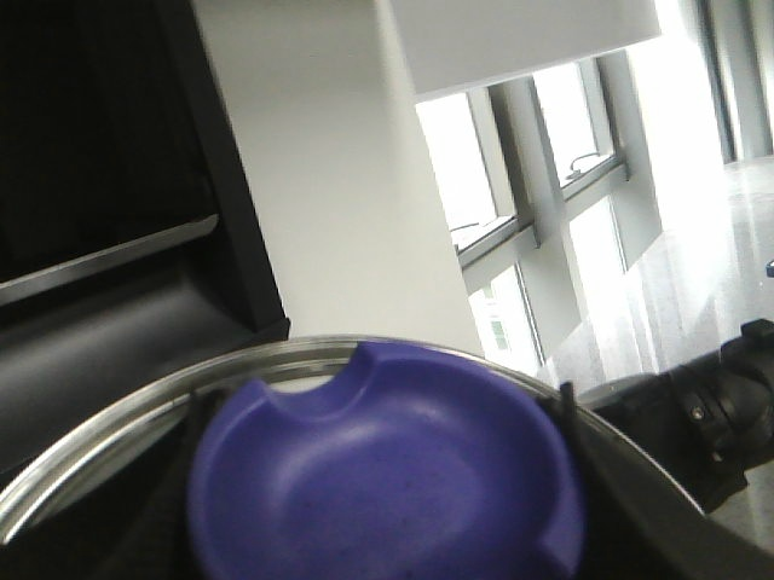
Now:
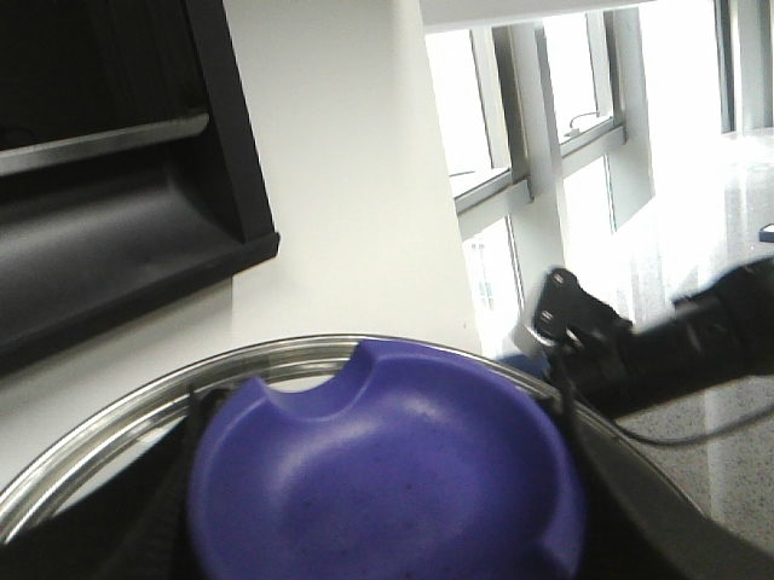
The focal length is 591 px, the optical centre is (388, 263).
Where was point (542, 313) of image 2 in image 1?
moved
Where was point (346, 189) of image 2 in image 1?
[353, 263]
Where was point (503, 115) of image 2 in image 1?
[504, 164]
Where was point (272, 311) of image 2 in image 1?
hidden
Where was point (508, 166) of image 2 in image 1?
[513, 213]
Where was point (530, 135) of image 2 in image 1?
[532, 182]
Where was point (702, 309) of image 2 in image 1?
moved
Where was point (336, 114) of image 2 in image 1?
[339, 193]
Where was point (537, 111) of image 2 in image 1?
[537, 159]
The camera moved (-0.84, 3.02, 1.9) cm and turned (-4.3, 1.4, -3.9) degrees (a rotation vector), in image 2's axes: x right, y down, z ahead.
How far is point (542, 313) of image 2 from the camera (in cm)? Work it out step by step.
Match in image 1: it moved, so can't triangulate
Estimated depth ~ 43.5 cm
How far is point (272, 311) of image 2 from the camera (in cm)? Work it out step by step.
Match in image 1: hidden, so can't triangulate
Estimated depth ~ 60.6 cm
